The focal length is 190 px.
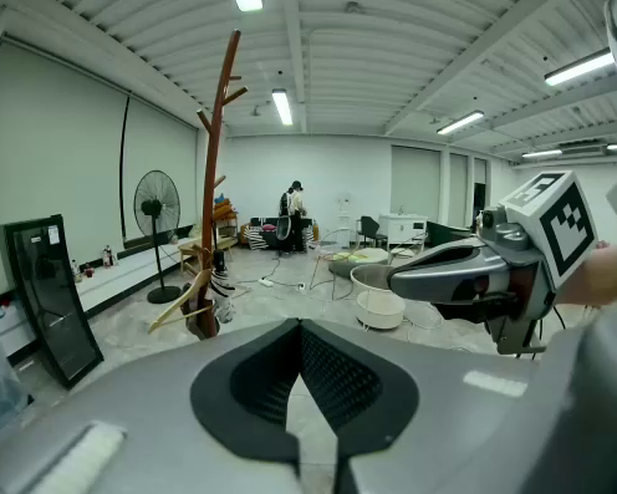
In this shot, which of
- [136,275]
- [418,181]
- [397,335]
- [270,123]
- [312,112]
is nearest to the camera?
[397,335]

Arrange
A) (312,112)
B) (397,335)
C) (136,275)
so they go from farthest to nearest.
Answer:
(312,112)
(136,275)
(397,335)

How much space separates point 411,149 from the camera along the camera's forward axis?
3.956 meters

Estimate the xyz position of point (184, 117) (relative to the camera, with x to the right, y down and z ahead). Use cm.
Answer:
(-204.1, -214.2, 232.4)

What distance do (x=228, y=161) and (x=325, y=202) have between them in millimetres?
2473

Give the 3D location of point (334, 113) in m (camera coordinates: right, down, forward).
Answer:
(0.524, -2.551, 3.105)

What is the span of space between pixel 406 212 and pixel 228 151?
4517mm

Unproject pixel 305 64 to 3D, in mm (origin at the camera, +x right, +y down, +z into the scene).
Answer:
(-3, -2207, 1686)

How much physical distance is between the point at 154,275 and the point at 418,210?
17.825ft

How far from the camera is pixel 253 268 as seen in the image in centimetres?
280.5

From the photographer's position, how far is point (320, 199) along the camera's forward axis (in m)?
4.111

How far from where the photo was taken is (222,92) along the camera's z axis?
444 millimetres

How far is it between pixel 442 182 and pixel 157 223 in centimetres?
579.5

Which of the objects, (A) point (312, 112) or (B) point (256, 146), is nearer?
(A) point (312, 112)

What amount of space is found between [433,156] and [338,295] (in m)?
4.436

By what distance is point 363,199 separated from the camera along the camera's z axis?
4.115 m

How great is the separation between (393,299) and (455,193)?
456.3 cm

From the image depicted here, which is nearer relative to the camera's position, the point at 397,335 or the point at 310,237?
the point at 397,335

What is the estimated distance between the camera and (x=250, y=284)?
2.289 meters

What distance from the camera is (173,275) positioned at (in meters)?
2.311

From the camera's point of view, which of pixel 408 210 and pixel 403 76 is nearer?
pixel 403 76

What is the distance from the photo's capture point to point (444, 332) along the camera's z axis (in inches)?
52.79

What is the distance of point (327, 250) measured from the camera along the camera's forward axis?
341.7 cm
